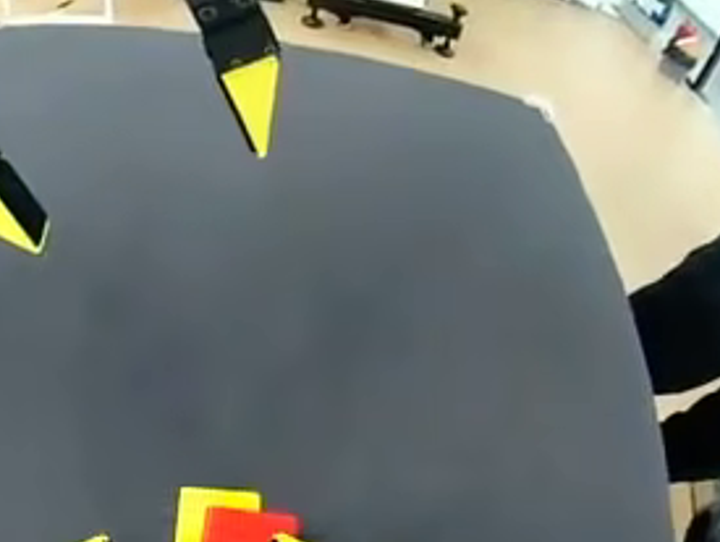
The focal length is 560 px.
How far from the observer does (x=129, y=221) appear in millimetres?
365

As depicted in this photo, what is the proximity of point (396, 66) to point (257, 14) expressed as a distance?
0.476m

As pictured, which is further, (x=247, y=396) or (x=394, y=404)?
(x=394, y=404)

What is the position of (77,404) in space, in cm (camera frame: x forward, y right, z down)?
(27.5, -15.7, 7.4)

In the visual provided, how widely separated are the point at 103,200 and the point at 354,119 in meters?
0.246

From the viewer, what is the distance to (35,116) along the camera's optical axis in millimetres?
409

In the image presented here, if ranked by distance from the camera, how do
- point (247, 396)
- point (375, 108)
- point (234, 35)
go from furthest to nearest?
1. point (375, 108)
2. point (247, 396)
3. point (234, 35)

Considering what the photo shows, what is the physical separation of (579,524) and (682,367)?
600 millimetres

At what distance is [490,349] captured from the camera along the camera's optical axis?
388mm

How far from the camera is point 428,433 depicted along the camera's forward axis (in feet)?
1.090

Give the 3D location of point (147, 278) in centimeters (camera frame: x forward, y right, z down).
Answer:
(34.0, -13.6, 0.4)

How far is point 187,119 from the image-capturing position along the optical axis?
45.0cm

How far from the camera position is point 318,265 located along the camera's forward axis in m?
0.387

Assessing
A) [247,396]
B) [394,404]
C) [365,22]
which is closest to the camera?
[247,396]

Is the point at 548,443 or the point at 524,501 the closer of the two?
the point at 524,501

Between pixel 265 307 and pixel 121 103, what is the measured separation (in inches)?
9.65

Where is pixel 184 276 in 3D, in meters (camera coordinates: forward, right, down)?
(0.350, -0.114, 0.003)

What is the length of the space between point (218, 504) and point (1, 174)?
14.7cm

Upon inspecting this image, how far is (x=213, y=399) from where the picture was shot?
0.995 ft

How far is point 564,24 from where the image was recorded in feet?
10.168

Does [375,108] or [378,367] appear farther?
[375,108]

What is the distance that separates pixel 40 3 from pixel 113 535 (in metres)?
2.327

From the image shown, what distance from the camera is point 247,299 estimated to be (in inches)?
13.90
